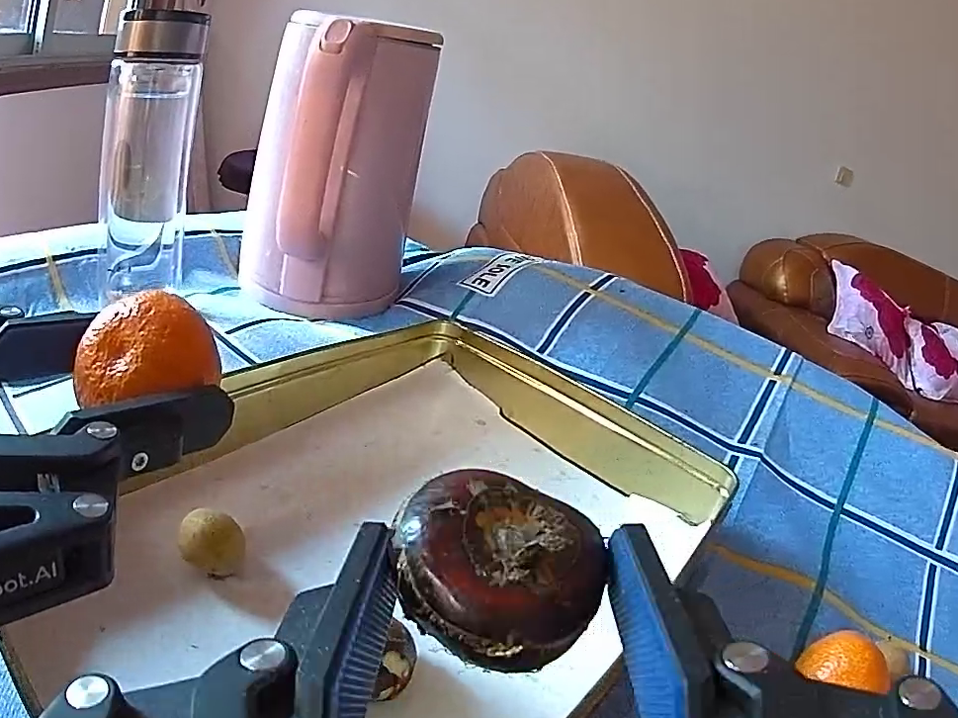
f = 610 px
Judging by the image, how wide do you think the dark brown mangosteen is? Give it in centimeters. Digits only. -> 4.0
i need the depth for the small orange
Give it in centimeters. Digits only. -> 19.0
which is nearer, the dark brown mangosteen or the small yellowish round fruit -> dark brown mangosteen
